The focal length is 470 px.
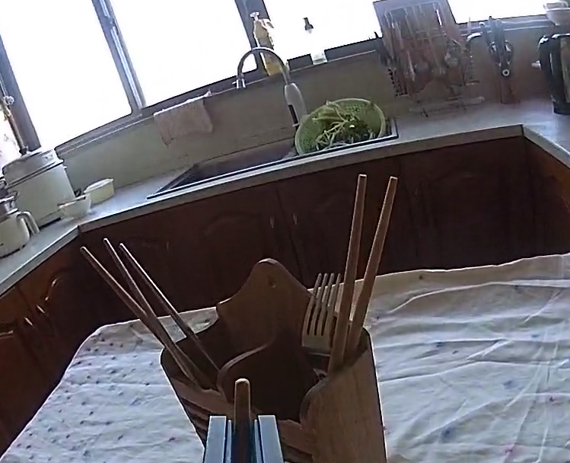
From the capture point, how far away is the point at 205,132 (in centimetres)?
186.7

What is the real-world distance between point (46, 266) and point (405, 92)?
1.298 metres

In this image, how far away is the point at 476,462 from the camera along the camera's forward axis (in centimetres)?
31.3

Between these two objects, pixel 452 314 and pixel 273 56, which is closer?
pixel 452 314

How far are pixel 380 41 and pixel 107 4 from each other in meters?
1.284

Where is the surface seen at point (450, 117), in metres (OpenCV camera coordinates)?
(0.510, -0.362, 1.362)

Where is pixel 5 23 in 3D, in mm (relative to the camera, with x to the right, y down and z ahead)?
(-1435, -1190, 2024)

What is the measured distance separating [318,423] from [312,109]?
1.604 meters

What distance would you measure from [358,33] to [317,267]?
1011 mm

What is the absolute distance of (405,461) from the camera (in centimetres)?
33.9

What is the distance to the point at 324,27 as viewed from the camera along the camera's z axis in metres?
1.796

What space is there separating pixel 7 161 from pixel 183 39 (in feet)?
3.488

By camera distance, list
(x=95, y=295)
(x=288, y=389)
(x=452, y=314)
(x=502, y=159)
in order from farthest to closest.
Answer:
(x=95, y=295)
(x=502, y=159)
(x=452, y=314)
(x=288, y=389)

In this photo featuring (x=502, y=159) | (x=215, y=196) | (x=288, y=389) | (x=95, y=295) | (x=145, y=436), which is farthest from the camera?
(x=95, y=295)

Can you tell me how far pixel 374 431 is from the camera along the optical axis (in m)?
0.296

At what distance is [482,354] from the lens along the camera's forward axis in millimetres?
434

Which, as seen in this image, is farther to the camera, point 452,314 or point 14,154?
point 14,154

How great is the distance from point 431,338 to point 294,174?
2.873 feet

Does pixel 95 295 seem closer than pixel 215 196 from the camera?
No

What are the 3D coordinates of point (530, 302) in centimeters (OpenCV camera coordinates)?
(28.4, 7.0, 48.2)

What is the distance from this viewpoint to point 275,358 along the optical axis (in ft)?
1.029

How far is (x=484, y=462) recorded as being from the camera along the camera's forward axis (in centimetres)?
31.1

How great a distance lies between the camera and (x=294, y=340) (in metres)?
0.318
